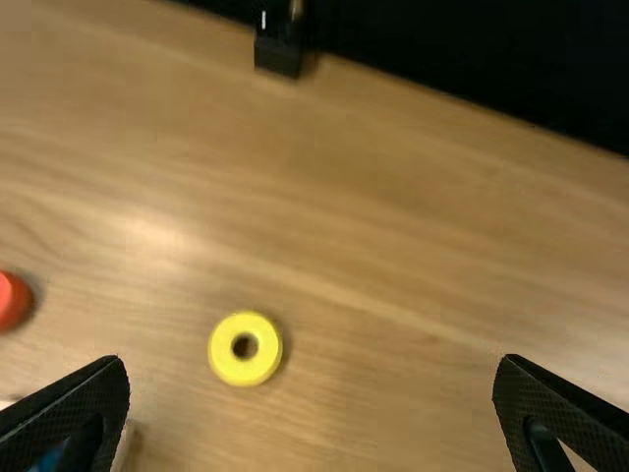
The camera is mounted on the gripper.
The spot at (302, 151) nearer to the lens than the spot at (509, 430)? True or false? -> False
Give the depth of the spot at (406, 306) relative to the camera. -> About 291 millimetres from the camera.
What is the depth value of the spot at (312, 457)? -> About 243 millimetres.
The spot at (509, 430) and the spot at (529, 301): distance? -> That's roughly 255 millimetres.
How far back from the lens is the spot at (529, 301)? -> Depth: 305 millimetres.
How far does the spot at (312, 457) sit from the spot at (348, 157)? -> Estimated: 236 millimetres.
